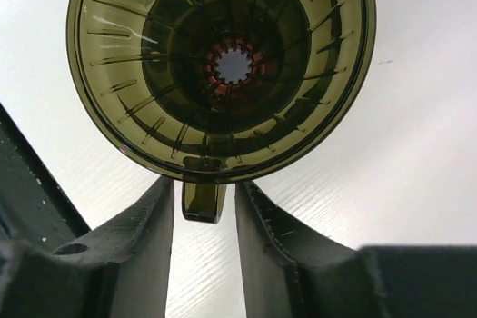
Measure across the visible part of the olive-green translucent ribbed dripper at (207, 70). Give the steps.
Physical size ≈ 10.2 cm
Edges: (72, 70), (365, 70)
Apparent size = 365 - 72 = 293 px
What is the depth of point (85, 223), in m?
0.355
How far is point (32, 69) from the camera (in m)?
0.357
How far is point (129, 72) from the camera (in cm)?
15.1
